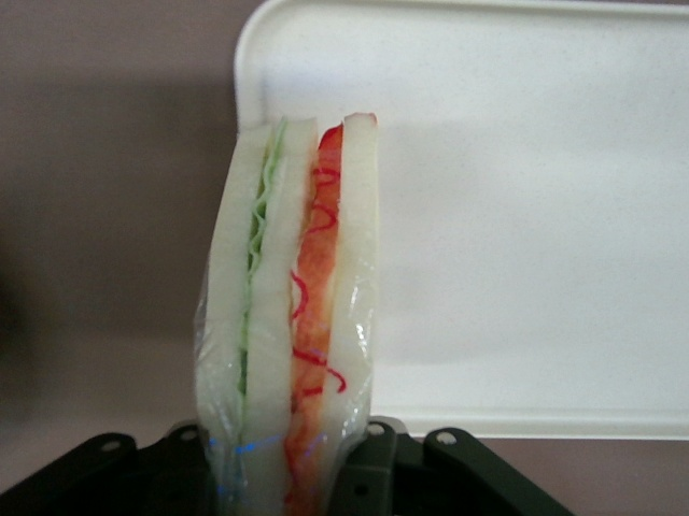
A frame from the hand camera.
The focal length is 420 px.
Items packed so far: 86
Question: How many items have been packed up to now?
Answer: So far, 86 items have been packed.

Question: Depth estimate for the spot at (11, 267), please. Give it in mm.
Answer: 245

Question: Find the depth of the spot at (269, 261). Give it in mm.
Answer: 127

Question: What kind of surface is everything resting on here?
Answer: It looks like a plain, brownish surface.

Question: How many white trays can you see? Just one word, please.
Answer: One

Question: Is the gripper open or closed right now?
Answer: Partly open, around the sandwich

